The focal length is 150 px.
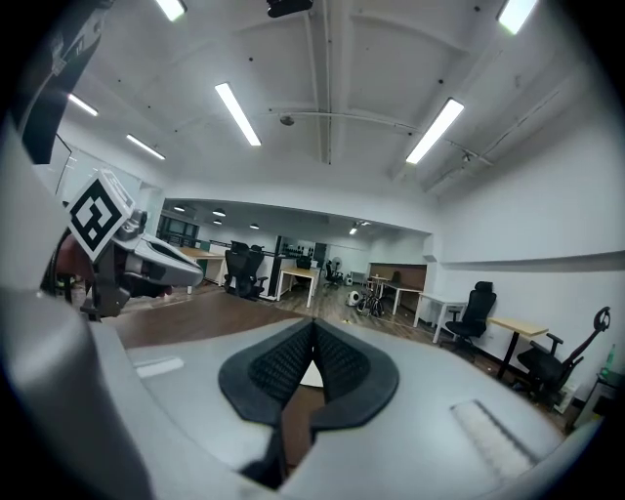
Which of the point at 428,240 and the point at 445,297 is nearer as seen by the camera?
the point at 445,297

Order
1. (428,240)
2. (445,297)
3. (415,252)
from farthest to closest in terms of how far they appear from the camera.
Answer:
(415,252) > (428,240) > (445,297)

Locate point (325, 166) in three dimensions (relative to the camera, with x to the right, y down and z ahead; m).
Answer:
(0.220, -1.873, 3.205)

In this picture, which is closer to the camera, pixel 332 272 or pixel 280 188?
pixel 280 188

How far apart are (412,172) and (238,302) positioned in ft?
12.748

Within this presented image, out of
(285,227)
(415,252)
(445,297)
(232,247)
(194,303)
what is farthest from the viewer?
(285,227)

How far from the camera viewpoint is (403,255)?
4357mm

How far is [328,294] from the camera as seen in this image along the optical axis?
4732mm

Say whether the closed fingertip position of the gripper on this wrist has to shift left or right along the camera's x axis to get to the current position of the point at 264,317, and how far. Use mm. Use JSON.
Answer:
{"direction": "left", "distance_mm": 280}

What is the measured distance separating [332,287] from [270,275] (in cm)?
327.9

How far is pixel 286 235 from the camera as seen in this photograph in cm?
515.1

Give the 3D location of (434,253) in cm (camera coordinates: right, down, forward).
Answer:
(263.6, 16.0, 278.5)

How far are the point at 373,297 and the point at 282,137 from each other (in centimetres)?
420.7

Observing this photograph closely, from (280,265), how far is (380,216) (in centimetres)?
246.9

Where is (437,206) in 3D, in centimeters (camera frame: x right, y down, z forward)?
(291.9, -96.2, 291.6)

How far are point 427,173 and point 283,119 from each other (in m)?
3.079

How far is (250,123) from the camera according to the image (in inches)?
66.93

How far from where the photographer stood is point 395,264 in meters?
4.796

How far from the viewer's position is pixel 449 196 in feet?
8.242

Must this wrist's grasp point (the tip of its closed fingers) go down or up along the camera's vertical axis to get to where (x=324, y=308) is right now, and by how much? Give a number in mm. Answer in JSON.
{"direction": "down", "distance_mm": 1413}

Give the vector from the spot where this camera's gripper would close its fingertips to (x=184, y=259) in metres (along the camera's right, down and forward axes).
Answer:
(-0.193, -0.033, 0.072)

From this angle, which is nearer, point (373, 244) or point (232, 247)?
point (232, 247)

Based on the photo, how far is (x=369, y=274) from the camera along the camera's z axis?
5673mm

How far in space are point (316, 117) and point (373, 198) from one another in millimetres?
1978

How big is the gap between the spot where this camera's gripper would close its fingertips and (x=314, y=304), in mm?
3664

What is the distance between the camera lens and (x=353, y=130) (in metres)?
2.230

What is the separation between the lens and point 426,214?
2.924 meters
